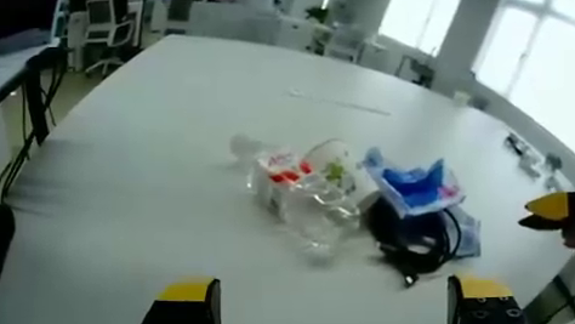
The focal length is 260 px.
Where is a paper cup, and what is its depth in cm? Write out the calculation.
Location: (331, 158)
Edges: (317, 145), (376, 199)
Size in the image = sqrt((376 - 317)^2 + (199 - 145)^2) = 80 px
Actual size ≈ 8.9 cm
Distance = focal length * actual size / size in the image = 260 * 8.9 / 80 = 28.9 cm
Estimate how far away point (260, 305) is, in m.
0.185
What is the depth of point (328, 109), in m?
0.570
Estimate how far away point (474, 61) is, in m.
2.495
